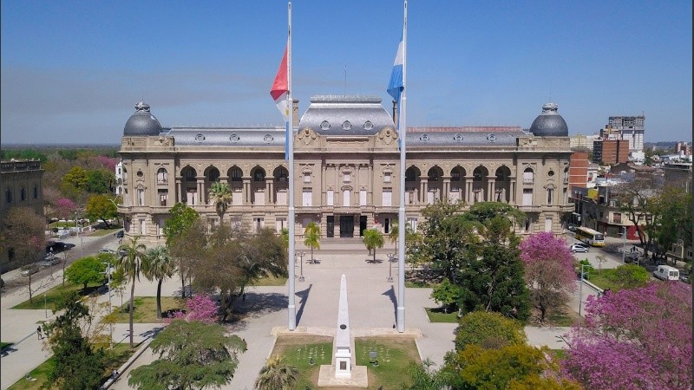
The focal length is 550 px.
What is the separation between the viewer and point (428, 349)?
120ft

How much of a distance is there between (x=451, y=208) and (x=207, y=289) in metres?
25.8

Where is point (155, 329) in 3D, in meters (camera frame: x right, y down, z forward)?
(-14.14, 9.97, 40.47)

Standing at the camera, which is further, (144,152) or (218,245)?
(144,152)

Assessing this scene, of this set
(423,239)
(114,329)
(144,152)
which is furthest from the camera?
(144,152)

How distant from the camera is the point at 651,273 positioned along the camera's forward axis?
57312 mm

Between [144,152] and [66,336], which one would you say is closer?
[66,336]

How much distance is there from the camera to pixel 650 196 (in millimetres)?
67750

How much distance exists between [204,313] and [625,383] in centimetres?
2398

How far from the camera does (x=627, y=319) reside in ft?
93.8

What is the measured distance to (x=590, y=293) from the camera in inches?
1966

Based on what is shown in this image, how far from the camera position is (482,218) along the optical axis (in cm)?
5388

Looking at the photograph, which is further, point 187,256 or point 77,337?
point 187,256

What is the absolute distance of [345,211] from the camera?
73.1 metres

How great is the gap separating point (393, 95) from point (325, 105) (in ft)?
136

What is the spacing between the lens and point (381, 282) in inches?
2120

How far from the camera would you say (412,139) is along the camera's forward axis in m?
76.6

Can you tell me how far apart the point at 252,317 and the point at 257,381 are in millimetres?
17719

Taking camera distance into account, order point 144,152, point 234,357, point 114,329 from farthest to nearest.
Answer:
1. point 144,152
2. point 114,329
3. point 234,357

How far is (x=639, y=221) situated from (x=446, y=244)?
132 ft

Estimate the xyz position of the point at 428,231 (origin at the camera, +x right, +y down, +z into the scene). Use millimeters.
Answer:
(7870, 3577, 53125)

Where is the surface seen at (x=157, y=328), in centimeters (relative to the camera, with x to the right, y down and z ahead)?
(-1413, 993, 4081)

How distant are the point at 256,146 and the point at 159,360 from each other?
165 feet
